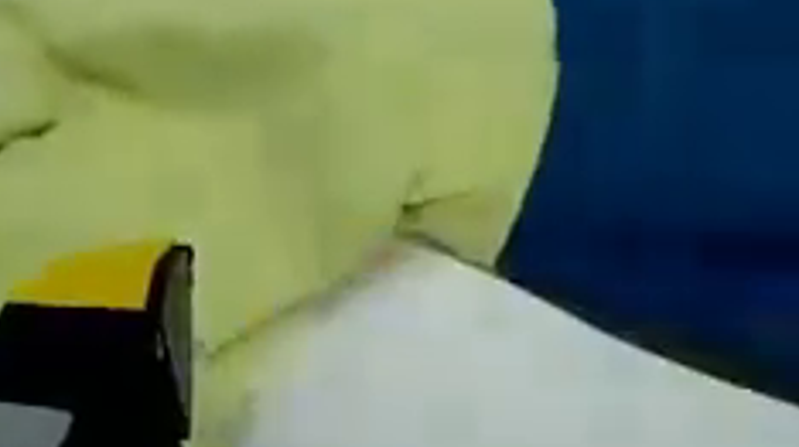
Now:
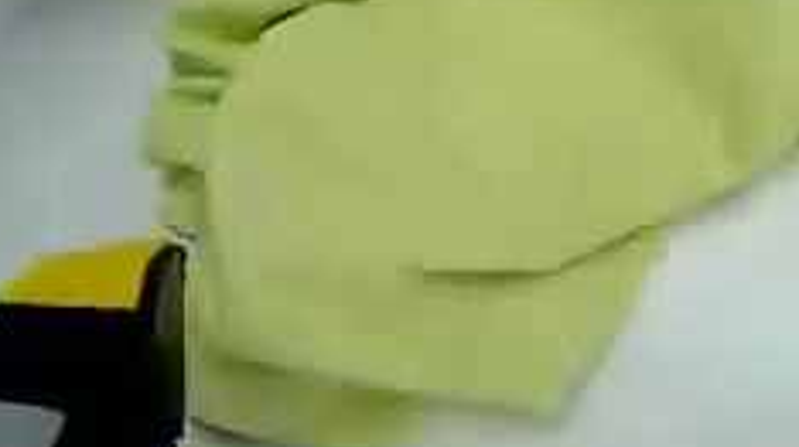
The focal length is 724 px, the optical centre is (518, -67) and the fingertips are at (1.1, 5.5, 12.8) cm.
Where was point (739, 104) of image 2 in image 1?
[337, 209]
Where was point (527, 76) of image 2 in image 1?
[170, 193]
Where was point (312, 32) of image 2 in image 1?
[8, 168]
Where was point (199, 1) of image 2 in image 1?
out of view
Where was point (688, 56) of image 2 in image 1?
[301, 163]
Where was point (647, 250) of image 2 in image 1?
[251, 357]
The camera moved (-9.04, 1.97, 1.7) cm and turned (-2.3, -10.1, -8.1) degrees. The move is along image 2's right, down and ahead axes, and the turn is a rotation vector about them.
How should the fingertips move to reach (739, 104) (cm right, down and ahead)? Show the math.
Same point in image 1: (337, 209)
Lens distortion: too large to triangulate
Depth ≈ 19.0 cm
Right of the camera ≈ 6.1 cm
Down from the camera ≈ 4.7 cm
From the fingertips = (right, down, depth) - fingertips = (6.1, 4.7, 19.0) - (1.1, 5.5, 12.8) = (5.0, -0.8, 6.2) cm
If I closed now, would that point be between the fingertips? no
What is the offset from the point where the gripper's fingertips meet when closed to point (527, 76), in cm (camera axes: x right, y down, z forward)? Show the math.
Same point in image 1: (170, 193)
Lens distortion: too large to triangulate
Depth ≈ 21.6 cm
Right of the camera = (x - centre x) · depth / focal length = (527 - 518) · 21.6 / 724 = 0.3 cm
Down from the camera = (y - centre y) · depth / focal length = (76 - (-67)) · 21.6 / 724 = 4.3 cm
From the fingertips = (right, down, depth) - fingertips = (0.3, 4.3, 21.6) - (1.1, 5.5, 12.8) = (-0.8, -1.2, 8.8) cm
If I closed now, would that point be between the fingertips? no
